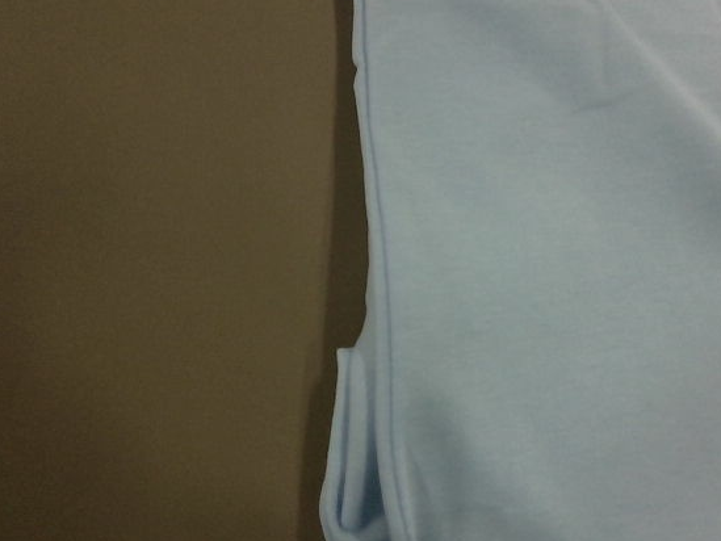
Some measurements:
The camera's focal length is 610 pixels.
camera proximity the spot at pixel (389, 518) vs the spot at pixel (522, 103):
The spot at pixel (389, 518).
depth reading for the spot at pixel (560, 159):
21 cm.
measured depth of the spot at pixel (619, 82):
22 cm.
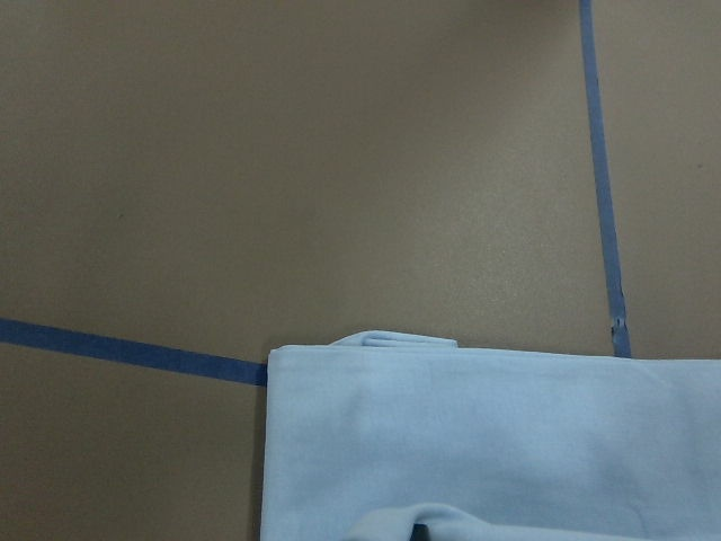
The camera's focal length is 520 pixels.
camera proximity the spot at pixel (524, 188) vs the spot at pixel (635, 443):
The spot at pixel (635, 443).
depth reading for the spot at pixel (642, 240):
31 cm.
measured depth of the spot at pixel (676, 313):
29 cm.
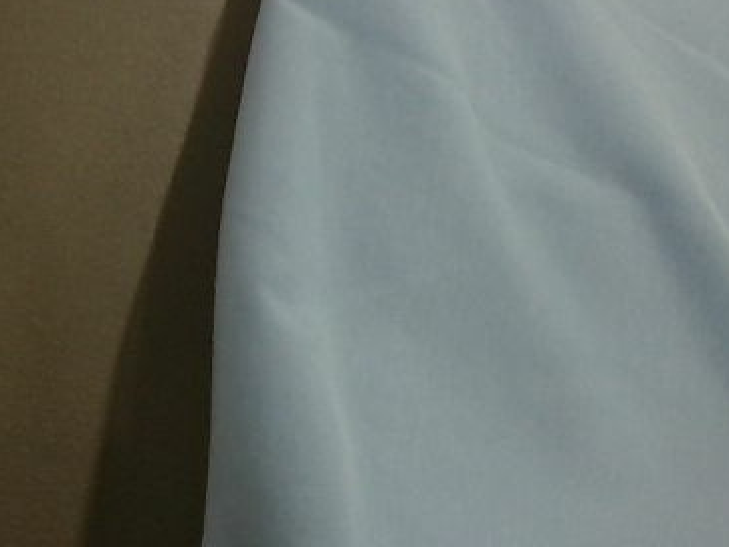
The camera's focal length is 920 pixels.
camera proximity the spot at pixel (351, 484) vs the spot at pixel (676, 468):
The spot at pixel (351, 484).
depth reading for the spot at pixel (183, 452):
17 cm.
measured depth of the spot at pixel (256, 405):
16 cm.
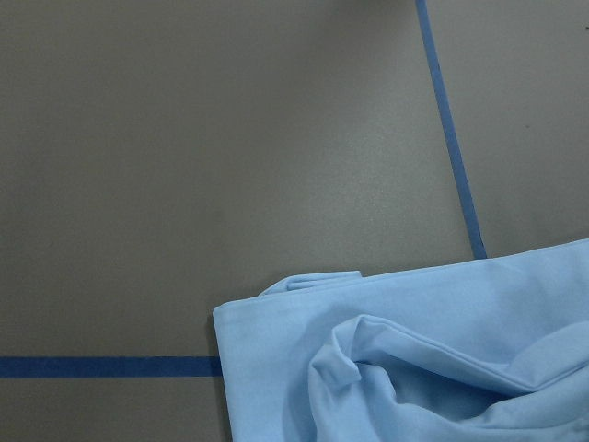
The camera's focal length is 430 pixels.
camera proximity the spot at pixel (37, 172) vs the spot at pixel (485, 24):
The spot at pixel (37, 172).
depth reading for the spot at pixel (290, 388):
22 cm.
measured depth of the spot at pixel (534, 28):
41 cm.
